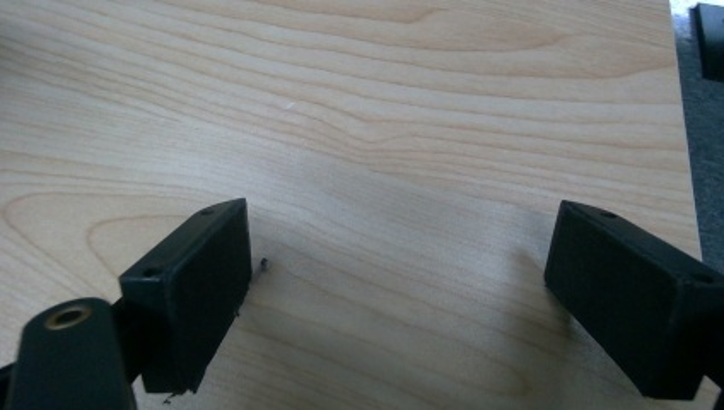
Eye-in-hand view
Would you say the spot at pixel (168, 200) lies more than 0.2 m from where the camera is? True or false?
False.
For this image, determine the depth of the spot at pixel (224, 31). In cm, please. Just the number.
14.8
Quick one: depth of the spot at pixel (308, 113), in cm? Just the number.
12.8
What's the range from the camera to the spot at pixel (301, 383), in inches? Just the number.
3.5
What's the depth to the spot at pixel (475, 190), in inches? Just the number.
4.5
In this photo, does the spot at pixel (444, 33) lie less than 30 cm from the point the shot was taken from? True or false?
True.
